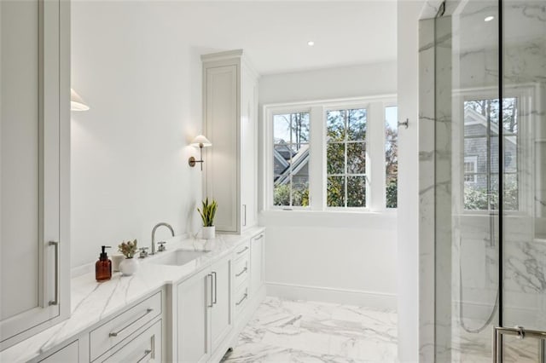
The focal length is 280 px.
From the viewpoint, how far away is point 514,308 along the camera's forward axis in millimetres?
900

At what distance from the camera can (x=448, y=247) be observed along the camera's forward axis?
1.31 m

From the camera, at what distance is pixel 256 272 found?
3.00 metres

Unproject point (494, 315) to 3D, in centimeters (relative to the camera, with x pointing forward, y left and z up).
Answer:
(101, -81, -49)

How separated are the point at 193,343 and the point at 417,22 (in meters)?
2.21

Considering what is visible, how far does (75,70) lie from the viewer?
4.99 ft

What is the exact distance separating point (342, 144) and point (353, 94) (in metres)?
0.57

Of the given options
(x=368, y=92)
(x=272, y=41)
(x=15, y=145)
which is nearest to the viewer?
(x=15, y=145)

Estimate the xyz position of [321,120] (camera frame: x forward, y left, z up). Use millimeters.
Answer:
(3291, -576, 728)

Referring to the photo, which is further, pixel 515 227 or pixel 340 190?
pixel 340 190

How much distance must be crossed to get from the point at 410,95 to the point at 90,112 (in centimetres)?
186

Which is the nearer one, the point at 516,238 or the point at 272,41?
the point at 516,238

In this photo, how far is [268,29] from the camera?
2.37 m

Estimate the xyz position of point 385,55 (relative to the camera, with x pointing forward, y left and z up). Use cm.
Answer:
(287, -117, 131)

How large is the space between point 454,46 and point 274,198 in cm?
251

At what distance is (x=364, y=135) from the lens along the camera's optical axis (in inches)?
125

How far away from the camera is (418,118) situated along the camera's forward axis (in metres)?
1.39

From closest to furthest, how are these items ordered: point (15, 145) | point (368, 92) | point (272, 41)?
1. point (15, 145)
2. point (272, 41)
3. point (368, 92)

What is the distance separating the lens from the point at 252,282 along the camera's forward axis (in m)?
2.84

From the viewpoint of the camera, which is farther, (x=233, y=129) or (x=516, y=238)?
(x=233, y=129)

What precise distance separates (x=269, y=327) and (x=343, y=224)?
1333mm

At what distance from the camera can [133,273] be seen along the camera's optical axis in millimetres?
1537

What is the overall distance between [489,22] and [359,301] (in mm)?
2812
